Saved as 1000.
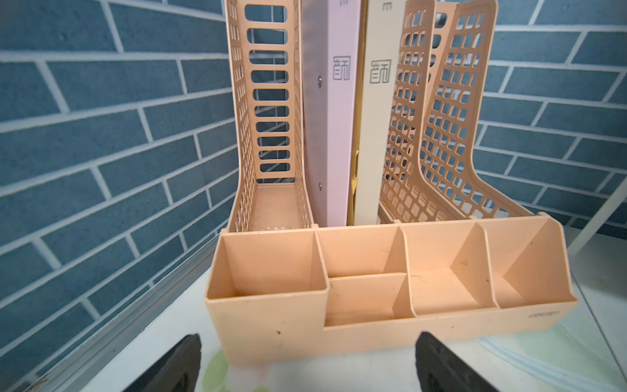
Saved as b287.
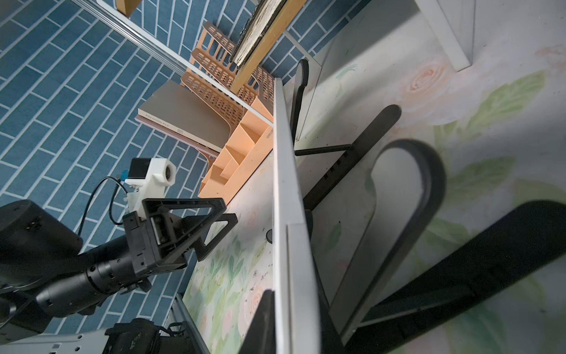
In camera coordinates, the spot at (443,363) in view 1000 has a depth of 71 mm.
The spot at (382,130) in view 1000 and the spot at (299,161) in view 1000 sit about 193 mm from each other.
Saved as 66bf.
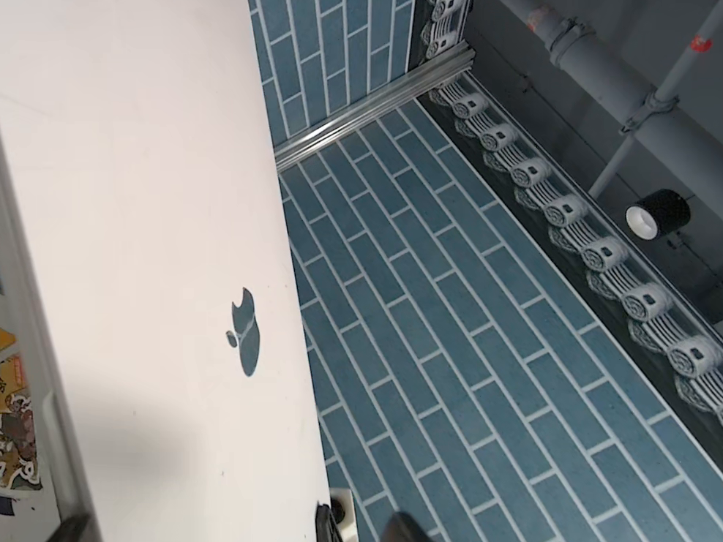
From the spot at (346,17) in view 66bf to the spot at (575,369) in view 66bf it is 587 mm.
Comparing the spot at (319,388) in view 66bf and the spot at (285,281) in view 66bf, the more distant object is the spot at (319,388) in view 66bf.
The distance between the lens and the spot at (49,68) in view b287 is 564 mm.
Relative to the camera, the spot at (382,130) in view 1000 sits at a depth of 179 mm.
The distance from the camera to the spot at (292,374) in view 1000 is 187 mm.
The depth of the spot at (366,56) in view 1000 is 155 mm.
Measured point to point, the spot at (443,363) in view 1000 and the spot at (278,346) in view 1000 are 145 mm apart.
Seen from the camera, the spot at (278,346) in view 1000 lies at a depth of 178 mm.
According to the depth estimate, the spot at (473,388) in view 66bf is 797 mm from the camera.
